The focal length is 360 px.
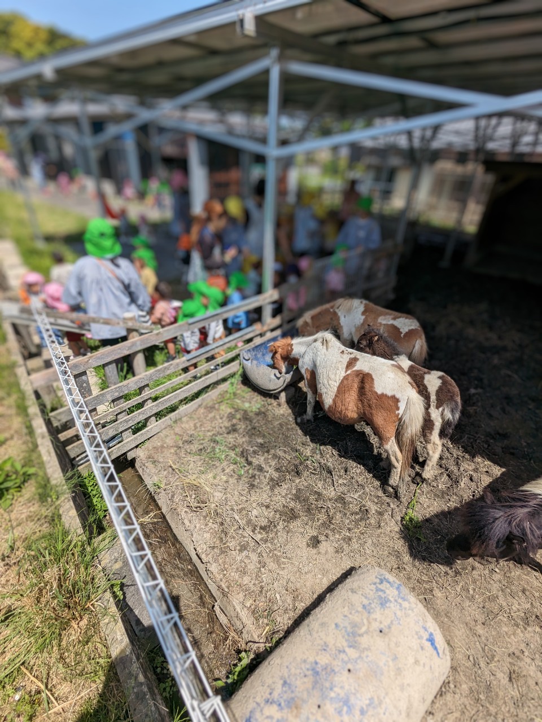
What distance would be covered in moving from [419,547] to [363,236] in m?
5.46

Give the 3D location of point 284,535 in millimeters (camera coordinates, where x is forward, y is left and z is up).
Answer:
(3064, -112, -1470)

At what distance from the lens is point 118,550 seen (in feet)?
9.87

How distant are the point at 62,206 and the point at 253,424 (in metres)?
18.2

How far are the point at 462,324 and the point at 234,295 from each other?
430 centimetres

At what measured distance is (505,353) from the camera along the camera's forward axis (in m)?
5.77

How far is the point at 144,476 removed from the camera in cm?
356

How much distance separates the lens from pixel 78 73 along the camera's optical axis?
773 cm

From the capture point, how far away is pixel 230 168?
15.3 m

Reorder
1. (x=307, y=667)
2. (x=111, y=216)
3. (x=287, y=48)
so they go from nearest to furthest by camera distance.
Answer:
(x=307, y=667)
(x=287, y=48)
(x=111, y=216)

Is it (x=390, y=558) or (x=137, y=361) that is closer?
(x=390, y=558)

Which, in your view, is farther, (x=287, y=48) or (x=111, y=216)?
(x=111, y=216)

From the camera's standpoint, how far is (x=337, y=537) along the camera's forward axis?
3.04 meters

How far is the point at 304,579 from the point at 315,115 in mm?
6358

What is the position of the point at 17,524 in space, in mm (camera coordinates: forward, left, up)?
(3447, 2397, -1547)

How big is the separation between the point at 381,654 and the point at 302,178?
2300 centimetres

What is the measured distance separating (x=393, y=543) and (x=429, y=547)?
0.29 m

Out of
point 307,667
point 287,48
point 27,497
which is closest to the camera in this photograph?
point 307,667

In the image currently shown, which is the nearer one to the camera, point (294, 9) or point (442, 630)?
point (442, 630)

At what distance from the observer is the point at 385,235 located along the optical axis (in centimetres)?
1106

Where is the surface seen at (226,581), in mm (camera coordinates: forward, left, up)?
(2758, 340, -1674)

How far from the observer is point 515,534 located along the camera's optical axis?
2594 mm

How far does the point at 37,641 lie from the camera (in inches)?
99.4
